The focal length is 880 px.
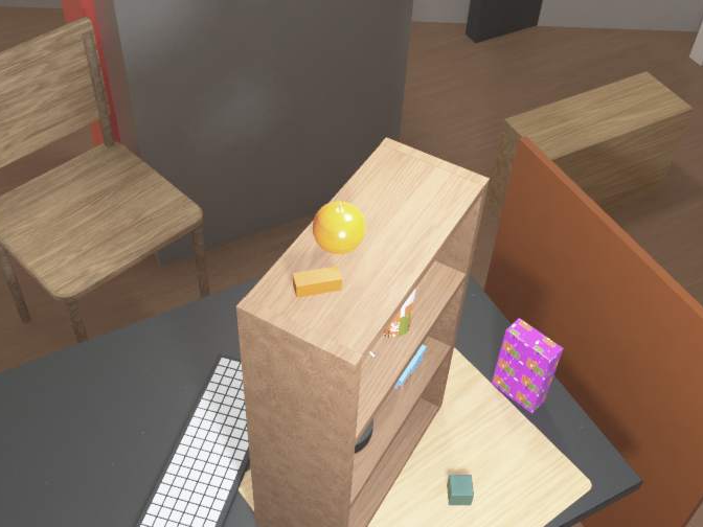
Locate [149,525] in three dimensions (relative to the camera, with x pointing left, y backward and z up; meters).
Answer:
(0.319, -1.390, -0.413)

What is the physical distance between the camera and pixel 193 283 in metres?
2.729

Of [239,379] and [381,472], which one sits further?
[239,379]

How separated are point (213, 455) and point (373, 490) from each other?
0.275 m

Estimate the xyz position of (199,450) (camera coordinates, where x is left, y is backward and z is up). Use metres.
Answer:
(0.257, -1.487, -0.315)

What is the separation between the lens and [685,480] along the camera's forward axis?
5.877ft

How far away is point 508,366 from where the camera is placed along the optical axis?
155.2 cm

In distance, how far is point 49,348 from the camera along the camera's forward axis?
8.338 ft

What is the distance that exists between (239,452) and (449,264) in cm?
49.5

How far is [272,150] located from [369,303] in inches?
66.99

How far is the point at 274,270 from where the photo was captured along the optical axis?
105.3 cm

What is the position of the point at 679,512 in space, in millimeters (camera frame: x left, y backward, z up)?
(-689, -1848, -524)

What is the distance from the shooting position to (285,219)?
290.1 cm

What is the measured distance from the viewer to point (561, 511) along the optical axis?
4.763ft

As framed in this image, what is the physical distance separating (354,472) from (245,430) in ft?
1.015

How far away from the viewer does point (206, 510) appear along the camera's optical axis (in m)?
1.411

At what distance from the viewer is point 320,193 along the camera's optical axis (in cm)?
290.3

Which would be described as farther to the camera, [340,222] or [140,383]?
[140,383]

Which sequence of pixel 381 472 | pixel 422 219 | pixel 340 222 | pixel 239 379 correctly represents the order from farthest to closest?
pixel 239 379 > pixel 381 472 > pixel 422 219 > pixel 340 222

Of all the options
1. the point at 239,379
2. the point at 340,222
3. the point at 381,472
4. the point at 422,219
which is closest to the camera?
the point at 340,222

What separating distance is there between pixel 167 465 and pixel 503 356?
0.604m

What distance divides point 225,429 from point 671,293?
853 millimetres
